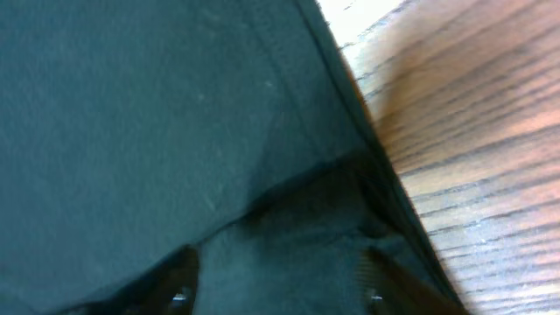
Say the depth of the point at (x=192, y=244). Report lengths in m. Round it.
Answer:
0.16 meters
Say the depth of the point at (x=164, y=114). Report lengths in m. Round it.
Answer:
0.13 meters
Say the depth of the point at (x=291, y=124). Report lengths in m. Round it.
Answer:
0.12 meters
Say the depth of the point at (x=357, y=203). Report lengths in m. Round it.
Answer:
0.12 meters
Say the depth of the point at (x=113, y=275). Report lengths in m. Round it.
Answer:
0.19 meters
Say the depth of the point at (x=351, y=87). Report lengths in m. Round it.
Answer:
0.11 meters
